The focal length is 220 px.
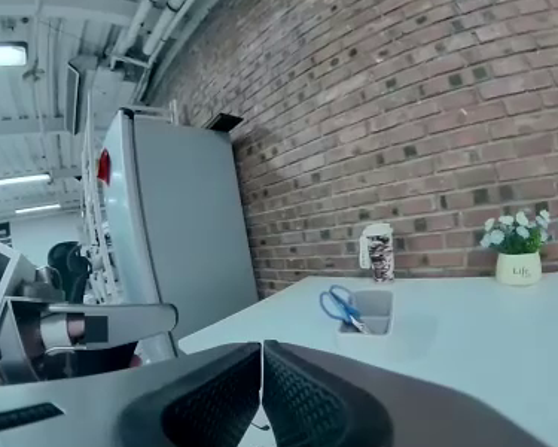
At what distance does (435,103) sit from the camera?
1.848 ft

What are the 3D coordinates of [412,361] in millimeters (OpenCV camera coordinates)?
(219, 218, 299)

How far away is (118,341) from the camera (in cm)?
12.8

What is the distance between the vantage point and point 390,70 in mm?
625

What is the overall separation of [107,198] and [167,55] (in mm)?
1527

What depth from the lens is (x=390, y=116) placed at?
25.89 inches

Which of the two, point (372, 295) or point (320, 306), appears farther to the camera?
point (320, 306)

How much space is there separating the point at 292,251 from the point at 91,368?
35.11 inches

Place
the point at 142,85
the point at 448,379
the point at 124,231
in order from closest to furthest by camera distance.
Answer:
the point at 448,379 < the point at 124,231 < the point at 142,85

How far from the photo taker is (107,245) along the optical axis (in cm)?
104.4

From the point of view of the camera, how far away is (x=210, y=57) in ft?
3.95

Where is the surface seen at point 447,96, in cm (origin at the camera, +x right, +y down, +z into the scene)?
(49.7, -37.5, 53.6)

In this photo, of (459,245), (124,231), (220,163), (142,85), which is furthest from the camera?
(142,85)

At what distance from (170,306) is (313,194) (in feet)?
2.57

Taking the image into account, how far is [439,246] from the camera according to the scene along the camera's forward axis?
24.21 inches

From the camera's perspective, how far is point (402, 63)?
596 mm

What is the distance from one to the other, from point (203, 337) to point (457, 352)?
54.4 centimetres

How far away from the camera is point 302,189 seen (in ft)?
3.02

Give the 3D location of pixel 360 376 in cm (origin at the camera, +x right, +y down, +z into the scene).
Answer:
(3.1, 5.5, 7.1)

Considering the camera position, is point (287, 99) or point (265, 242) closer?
point (287, 99)

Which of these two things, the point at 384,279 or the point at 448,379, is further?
the point at 384,279

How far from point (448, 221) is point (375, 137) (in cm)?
34.8

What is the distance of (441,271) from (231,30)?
153.5 centimetres
